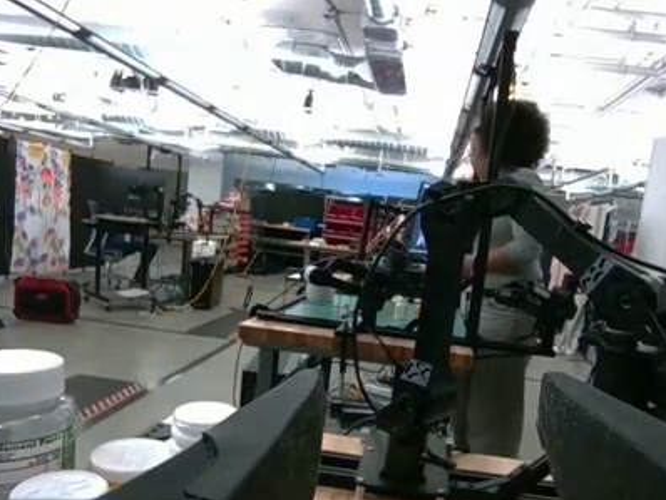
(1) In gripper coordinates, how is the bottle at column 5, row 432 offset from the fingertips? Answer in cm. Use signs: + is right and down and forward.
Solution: [-20.7, 9.9, 13.6]
